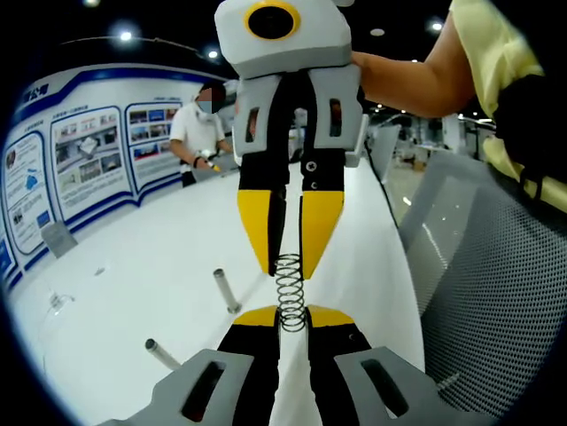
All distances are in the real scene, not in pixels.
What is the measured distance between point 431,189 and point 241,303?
0.341m

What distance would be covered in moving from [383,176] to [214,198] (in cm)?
88.4

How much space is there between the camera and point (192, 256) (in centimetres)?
31.7

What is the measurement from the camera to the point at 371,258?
0.831ft

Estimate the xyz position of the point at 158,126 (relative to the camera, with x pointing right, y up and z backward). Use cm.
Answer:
(-166.2, 116.2, -176.2)

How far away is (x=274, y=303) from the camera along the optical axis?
0.660ft

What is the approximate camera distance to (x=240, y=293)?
222mm

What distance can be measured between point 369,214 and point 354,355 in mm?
382

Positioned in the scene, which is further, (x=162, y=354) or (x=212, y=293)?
(x=212, y=293)

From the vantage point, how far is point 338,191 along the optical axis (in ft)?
0.288

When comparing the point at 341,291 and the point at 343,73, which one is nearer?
the point at 343,73

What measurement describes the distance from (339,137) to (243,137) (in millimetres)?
57

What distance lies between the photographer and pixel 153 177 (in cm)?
184.4

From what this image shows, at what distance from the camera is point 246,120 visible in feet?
0.345

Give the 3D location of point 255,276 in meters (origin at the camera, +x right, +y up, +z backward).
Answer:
(-0.046, -0.082, -0.252)

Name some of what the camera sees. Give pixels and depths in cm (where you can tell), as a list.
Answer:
- person [199, 133]: 118.4 cm
- spring [290, 288]

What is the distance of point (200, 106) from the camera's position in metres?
1.115

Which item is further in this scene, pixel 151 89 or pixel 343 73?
pixel 151 89
